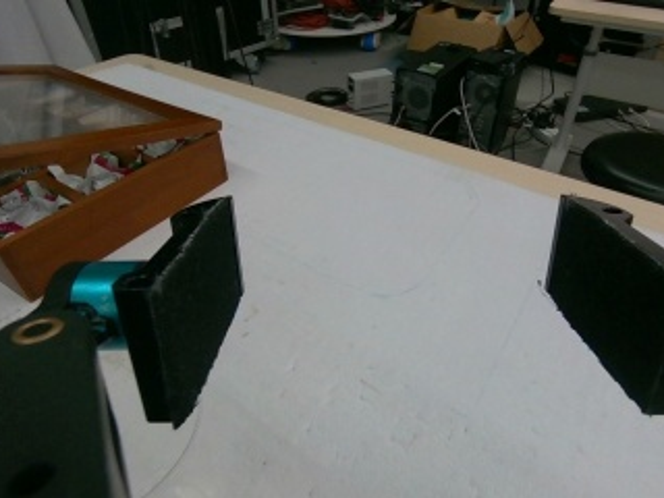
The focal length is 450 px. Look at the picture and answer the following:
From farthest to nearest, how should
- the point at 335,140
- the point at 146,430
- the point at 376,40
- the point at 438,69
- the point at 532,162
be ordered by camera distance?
the point at 376,40
the point at 532,162
the point at 438,69
the point at 335,140
the point at 146,430

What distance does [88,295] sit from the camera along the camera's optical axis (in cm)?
8.4

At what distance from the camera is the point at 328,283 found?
33.7 cm

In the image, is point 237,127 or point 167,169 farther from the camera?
point 237,127

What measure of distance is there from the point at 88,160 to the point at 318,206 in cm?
19.6

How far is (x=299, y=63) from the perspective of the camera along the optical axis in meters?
2.661

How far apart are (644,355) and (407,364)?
21.4 centimetres

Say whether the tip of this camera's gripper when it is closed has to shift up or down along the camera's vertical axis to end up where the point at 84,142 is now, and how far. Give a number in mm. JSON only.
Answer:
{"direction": "up", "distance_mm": 86}

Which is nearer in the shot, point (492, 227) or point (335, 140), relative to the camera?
point (492, 227)

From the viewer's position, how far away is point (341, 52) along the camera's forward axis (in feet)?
9.129

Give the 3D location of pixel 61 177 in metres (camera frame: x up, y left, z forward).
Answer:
(0.056, 0.211, 0.363)

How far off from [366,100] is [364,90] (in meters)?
0.054

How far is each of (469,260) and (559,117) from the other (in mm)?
2026

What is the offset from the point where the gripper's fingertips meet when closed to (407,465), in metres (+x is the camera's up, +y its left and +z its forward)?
(-0.108, -0.024, 0.123)

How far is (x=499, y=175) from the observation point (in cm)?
47.4

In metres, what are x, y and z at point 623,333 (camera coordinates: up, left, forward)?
(-0.016, -0.055, 0.081)

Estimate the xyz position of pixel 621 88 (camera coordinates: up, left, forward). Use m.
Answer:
(0.568, -1.021, 1.519)

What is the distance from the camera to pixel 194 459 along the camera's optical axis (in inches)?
9.54

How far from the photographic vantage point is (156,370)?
0.252 ft

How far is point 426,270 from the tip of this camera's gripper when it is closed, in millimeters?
240

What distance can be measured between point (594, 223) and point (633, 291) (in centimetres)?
1.8

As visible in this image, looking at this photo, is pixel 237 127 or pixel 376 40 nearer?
pixel 237 127

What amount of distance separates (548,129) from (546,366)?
193.0cm

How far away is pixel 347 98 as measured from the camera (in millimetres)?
2249

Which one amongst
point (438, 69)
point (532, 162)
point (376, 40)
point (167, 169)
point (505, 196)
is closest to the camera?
point (167, 169)

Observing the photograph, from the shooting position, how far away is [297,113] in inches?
23.01

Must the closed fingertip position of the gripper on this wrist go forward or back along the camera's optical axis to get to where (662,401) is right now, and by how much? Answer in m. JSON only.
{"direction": "back", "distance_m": 0.038}
